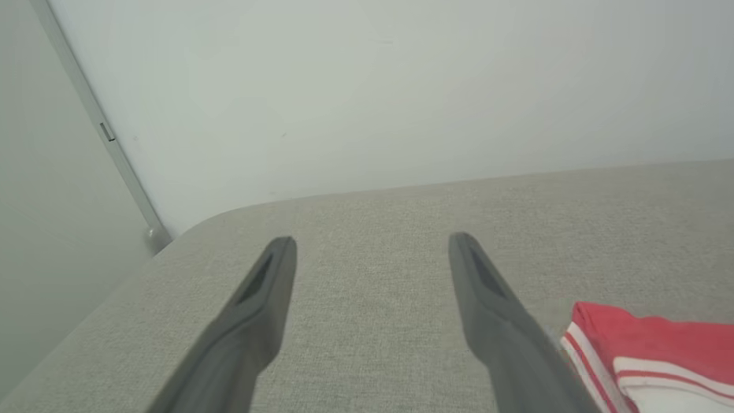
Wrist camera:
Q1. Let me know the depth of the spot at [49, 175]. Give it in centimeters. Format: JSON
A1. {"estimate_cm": 67.0}

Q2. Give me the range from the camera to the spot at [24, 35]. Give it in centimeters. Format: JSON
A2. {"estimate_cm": 64.2}

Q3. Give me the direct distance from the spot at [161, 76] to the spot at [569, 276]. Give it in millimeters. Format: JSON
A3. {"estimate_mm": 735}

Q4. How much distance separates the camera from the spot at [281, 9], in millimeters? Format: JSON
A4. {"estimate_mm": 611}

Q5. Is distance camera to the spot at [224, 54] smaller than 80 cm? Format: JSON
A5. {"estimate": true}

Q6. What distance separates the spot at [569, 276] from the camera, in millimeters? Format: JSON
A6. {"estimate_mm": 273}

